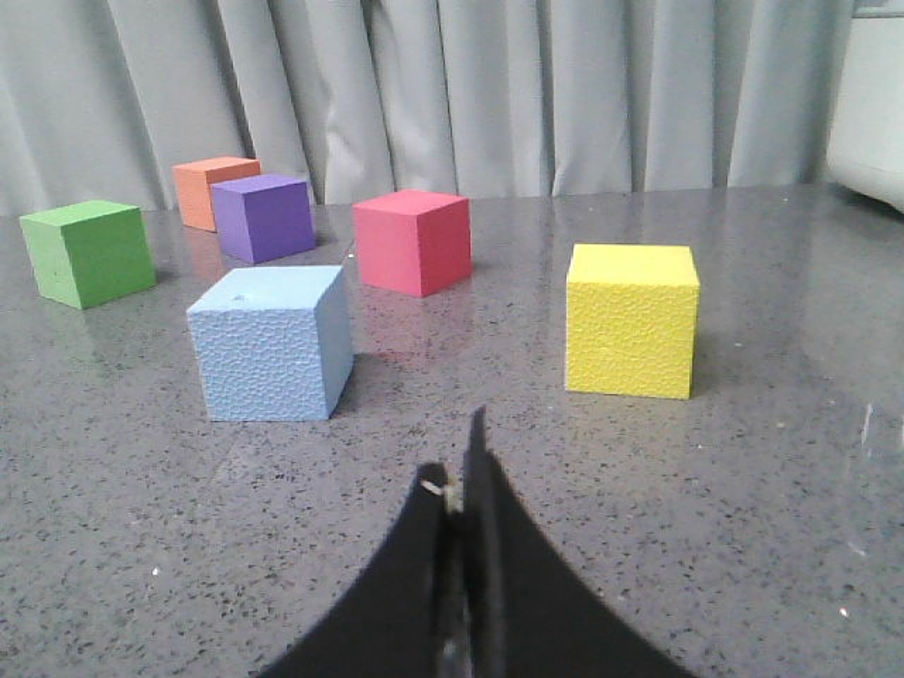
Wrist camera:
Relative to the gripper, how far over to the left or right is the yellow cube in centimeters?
right by 8.2 cm
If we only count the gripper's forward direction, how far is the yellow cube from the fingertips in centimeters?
21.2 cm
